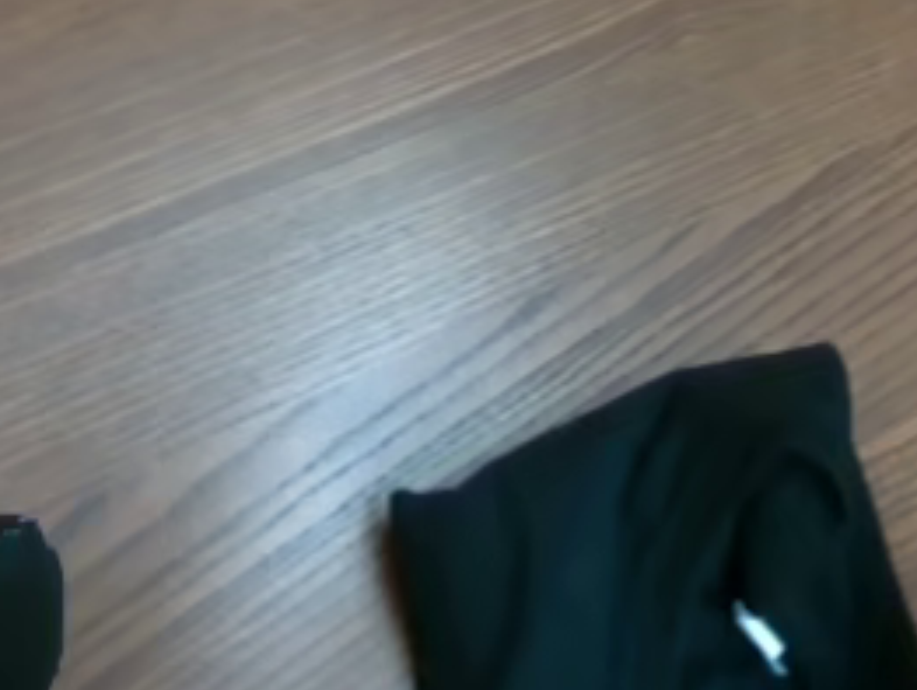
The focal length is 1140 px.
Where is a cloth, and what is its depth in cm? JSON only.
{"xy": [663, 635], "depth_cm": 44.2}
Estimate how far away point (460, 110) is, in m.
0.494
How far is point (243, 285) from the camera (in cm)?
44.6
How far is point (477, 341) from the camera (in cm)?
46.5
